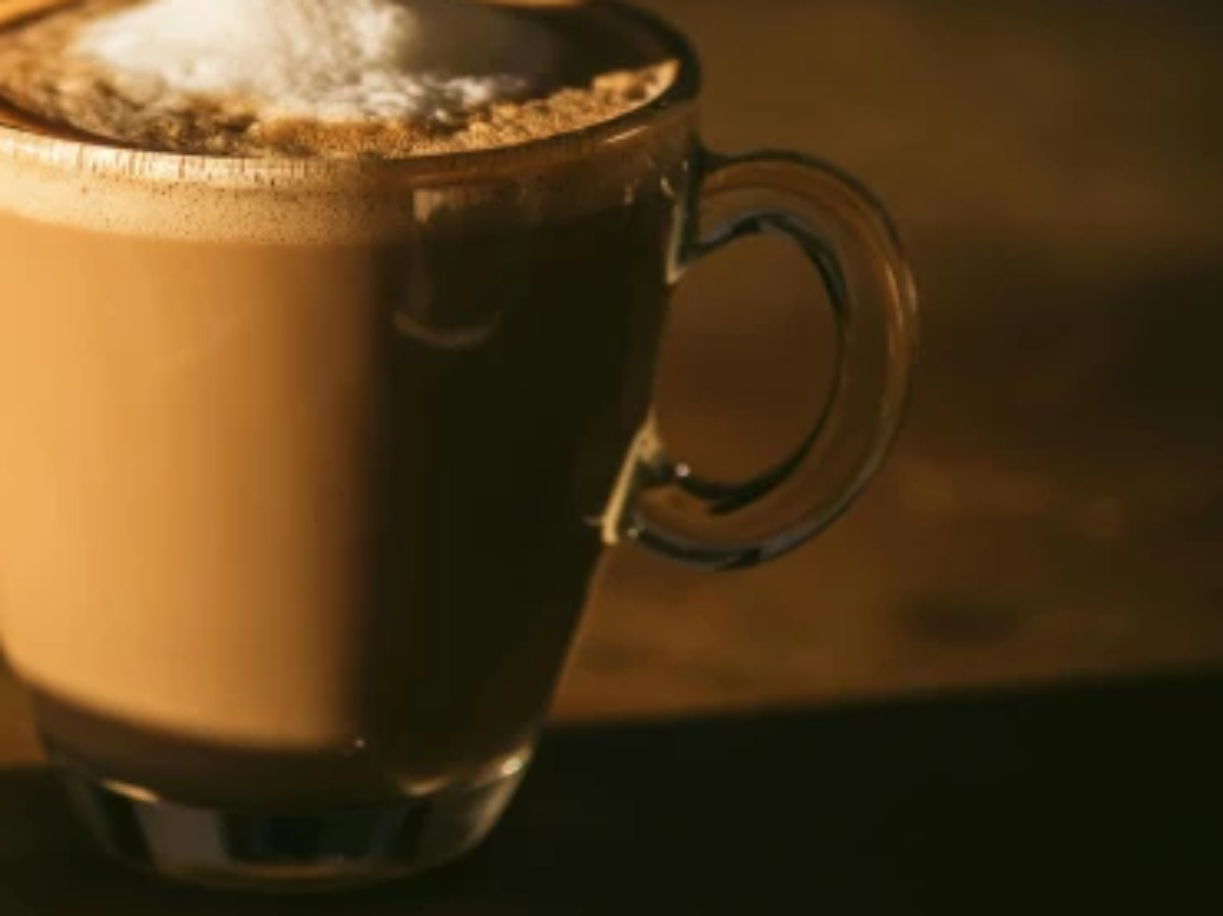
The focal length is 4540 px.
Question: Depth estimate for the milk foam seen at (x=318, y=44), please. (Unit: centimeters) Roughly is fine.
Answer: Approximately 50 centimeters.

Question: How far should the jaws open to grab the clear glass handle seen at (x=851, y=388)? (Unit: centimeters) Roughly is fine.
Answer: Approximately 3 centimeters.

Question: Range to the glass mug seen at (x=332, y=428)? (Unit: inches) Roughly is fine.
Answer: Approximately 19 inches.

